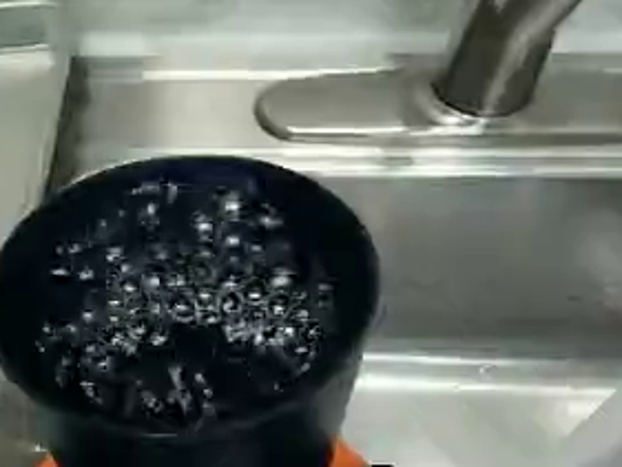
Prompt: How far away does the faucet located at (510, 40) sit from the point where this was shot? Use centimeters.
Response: That's 31.9 cm.

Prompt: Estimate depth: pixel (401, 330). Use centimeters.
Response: Depth: 46.8 cm.

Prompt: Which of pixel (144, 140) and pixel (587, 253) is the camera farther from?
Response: pixel (587, 253)

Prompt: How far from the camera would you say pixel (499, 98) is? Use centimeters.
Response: Roughly 35.0 cm from the viewpoint.

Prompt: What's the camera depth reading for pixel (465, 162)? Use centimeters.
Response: About 35.6 cm from the camera.

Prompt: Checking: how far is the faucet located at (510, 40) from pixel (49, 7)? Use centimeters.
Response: About 28.8 cm, straight-line.

